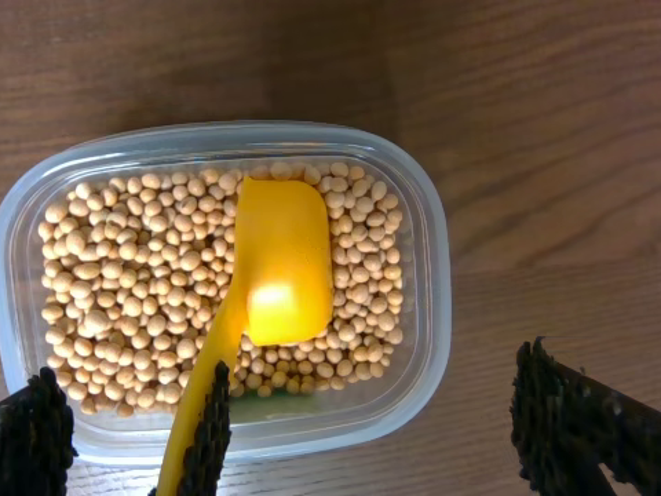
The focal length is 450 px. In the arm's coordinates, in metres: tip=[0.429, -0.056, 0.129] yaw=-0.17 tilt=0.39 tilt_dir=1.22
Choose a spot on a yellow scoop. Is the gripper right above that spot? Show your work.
Yellow scoop: at (277, 301)
Where the gripper would land: (265, 337)
Gap right in the image ≈ 0.004 m
Gap up in the image ≈ 0.013 m
Image right, in the arm's axes = (cos(yaw), sin(yaw)) = (cos(-0.17), sin(-0.17)) = (0.986, -0.169)
Image up, in the arm's axes = (-sin(yaw), cos(yaw)) = (0.169, 0.986)
Move = gap right × image right + gap up × image up = 0.004 × (0.986, -0.169) + 0.013 × (0.169, 0.986) = (0.006, 0.012) m
New position = tip + move = (0.429, -0.056) + (0.006, 0.012) = (0.435, -0.044) m
Distance to move = √(0.006² + 0.012²) = 0.013 m
Lined up (within 0.02 m)? 0.013 < 0.02, so yes
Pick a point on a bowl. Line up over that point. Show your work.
Bowl: at (287, 426)
Where the gripper would land: (265, 337)
Gap right in the image ≈ 0.008 m
Gap up in the image ≈ -0.036 m
Image right, in the arm's axes = (cos(yaw), sin(yaw)) = (cos(-0.17), sin(-0.17)) = (0.986, -0.169)
Image up, in the arm's axes = (-sin(yaw), cos(yaw)) = (0.169, 0.986)
Move = gap right × image right + gap up × image up = 0.008 × (0.986, -0.169) + (-0.036) × (0.169, 0.986) = (0.002, -0.037) m
New position = tip + move = (0.429, -0.056) + (0.002, -0.037) = (0.431, -0.093) m
Distance to move = √(0.002² + (-0.037)²) = 0.037 m
Already lined up (within 0.02 m)? 0.037 ≥ 0.02, so no
